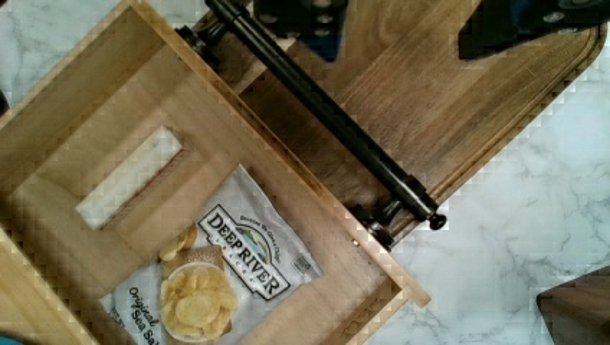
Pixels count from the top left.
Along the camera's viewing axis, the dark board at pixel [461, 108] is 44 centimeters out.
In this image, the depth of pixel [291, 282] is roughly 40 centimeters.
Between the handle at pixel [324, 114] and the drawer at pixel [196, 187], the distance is 16 centimeters.
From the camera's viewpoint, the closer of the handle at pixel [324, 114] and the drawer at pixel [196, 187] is the handle.
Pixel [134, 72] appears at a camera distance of 46 centimeters.
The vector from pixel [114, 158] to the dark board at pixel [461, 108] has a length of 35 centimeters.
